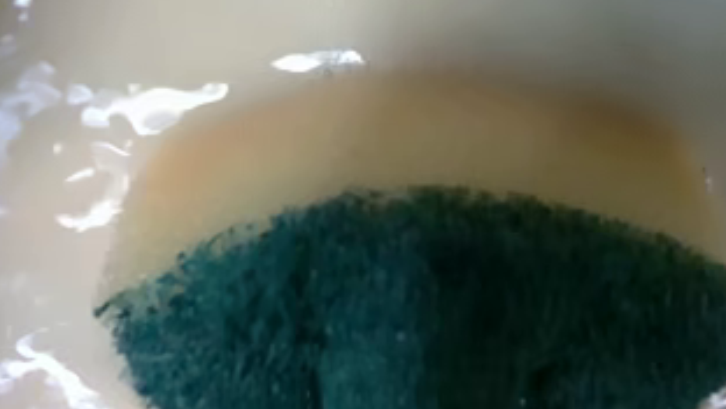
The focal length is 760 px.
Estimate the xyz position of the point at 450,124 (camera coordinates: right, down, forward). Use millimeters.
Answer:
(9, -8, 74)

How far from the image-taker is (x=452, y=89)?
75 mm

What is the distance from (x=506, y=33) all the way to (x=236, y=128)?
2.9 centimetres

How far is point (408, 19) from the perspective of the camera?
0.245 ft

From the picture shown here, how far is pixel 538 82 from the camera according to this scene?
7.4cm

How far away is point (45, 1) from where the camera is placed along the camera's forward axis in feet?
0.260

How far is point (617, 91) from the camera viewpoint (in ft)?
0.242

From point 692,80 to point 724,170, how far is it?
11mm

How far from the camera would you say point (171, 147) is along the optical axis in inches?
3.26

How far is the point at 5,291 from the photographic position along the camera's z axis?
0.307 ft

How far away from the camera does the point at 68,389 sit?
0.099 meters

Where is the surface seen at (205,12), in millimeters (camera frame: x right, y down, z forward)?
(-16, -19, 78)

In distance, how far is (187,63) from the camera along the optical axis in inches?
3.15

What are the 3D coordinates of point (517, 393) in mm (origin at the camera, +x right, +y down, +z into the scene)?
(15, 18, 70)

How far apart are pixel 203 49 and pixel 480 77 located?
1.13 inches
